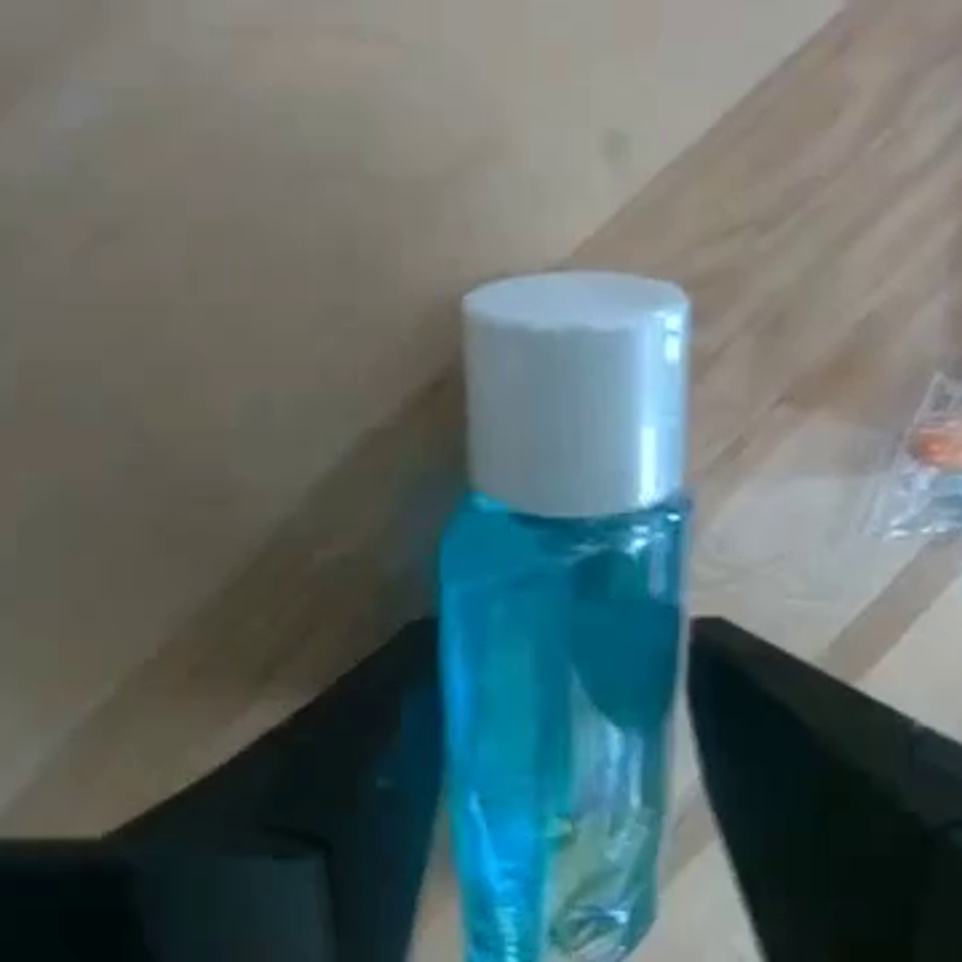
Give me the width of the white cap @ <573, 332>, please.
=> 1.9 cm
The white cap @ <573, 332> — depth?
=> 7.1 cm
